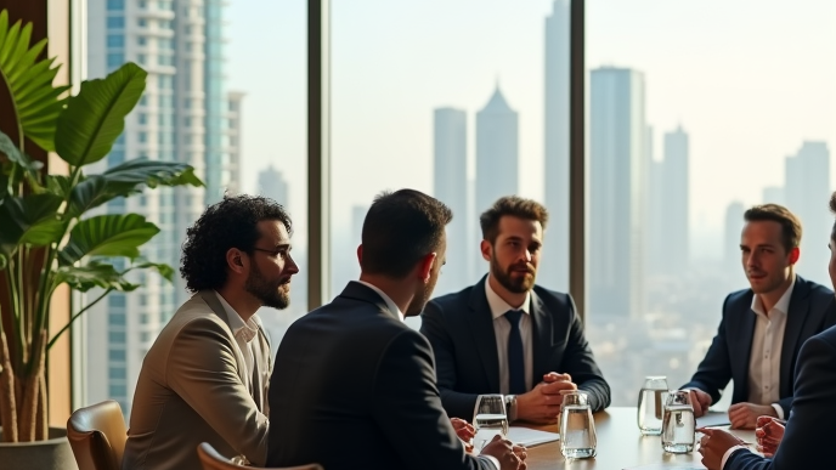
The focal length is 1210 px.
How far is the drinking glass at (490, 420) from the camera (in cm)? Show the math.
Edges: (480, 394), (479, 454)
Physical span: about 16.0 cm
Span in the image = sqrt((480 - 479)^2 + (454 - 394)^2) = 60 px
Distance = focal length * physical span / span in the image = 1210 * 16.0 / 60 = 322.7 cm
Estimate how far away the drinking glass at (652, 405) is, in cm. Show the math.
Edges: (657, 375), (646, 434)
Physical span: about 17.2 cm
Span in the image = sqrt((657 - 646)^2 + (434 - 375)^2) = 60 px
Distance = focal length * physical span / span in the image = 1210 * 17.2 / 60 = 346.9 cm
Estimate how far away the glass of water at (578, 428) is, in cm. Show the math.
Edges: (574, 390), (581, 458)
Physical span: about 18.0 cm
Span in the image = sqrt((581 - 574)^2 + (458 - 390)^2) = 68 px
Distance = focal length * physical span / span in the image = 1210 * 18.0 / 68 = 320.3 cm
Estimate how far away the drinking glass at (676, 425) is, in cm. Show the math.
Edges: (680, 390), (676, 453)
Physical span: about 17.0 cm
Span in the image = sqrt((680 - 676)^2 + (453 - 390)^2) = 63 px
Distance = focal length * physical span / span in the image = 1210 * 17.0 / 63 = 326.5 cm
